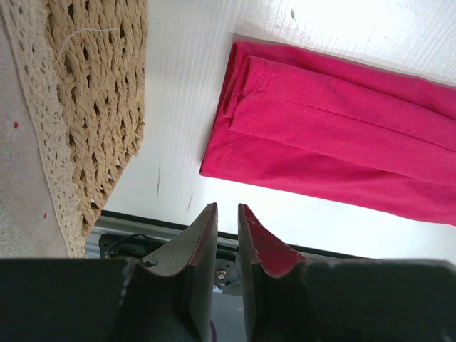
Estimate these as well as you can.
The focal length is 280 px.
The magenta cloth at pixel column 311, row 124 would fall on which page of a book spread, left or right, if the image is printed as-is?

right

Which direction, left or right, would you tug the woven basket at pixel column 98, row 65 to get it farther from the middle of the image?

left

